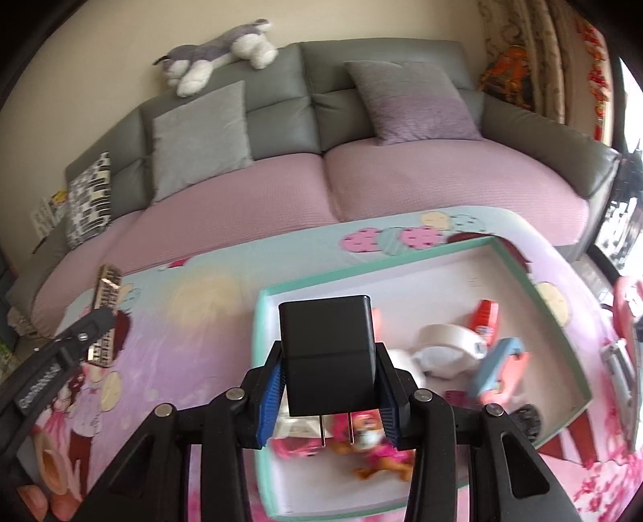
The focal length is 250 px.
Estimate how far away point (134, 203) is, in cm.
84.6
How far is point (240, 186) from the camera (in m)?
0.60
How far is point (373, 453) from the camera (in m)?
0.14
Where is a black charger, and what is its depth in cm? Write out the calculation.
Position in the image: (326, 336)
Edges: (283, 360), (374, 352)
Span in the image = √((374 − 283)² + (360 − 352)²) = 91 px
Actual span ≈ 3.8 cm
Distance = focal length × actual span ÷ span in the image = 250 × 3.8 ÷ 91 = 10.4 cm
